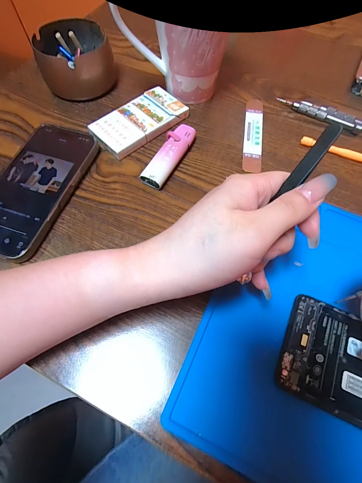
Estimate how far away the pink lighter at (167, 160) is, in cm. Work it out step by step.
Opposite edges: (188, 125), (148, 185)
True span ≈ 7.7 cm
Apparent span = √((188 - 148)² + (185 - 125)²) = 72 px
Focal length ≈ 260 px
Distance = focal length × true span / apparent span = 260 × 7.7 / 72 = 27.8 cm
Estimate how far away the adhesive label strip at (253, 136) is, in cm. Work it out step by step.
Opposite edges: (253, 99), (251, 173)
True span ≈ 8.5 cm
Apparent span = √((253 - 251)² + (173 - 99)²) = 74 px
Distance = focal length × true span / apparent span = 260 × 8.5 / 74 = 29.9 cm
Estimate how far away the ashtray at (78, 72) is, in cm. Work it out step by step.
Opposite edges: (34, 58), (114, 58)
True span ≈ 9.8 cm
Apparent span = 114 - 34 = 80 px
Distance = focal length × true span / apparent span = 260 × 9.8 / 80 = 31.9 cm
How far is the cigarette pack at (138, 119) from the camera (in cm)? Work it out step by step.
Opposite edges: (101, 144), (175, 98)
True span ≈ 10.1 cm
Apparent span = √((175 - 101)² + (144 - 98)²) = 87 px
Distance = focal length × true span / apparent span = 260 × 10.1 / 87 = 30.2 cm
